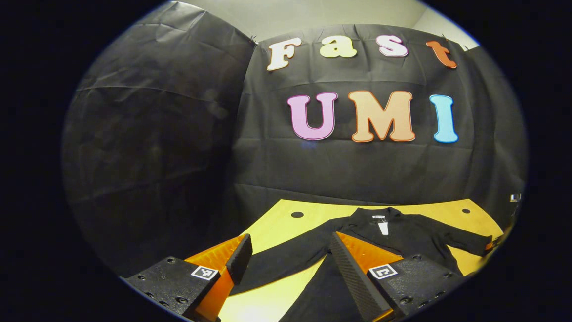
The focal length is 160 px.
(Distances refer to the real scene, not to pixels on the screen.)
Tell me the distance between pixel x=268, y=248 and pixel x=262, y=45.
Approximately 147 cm.

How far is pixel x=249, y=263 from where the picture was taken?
Approximately 31 cm.

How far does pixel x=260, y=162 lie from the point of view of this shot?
101 cm.

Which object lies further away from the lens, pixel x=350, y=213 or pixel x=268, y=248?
Pixel x=350, y=213 is farther.

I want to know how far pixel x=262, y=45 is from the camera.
The camera is 94 cm from pixel x=262, y=45.

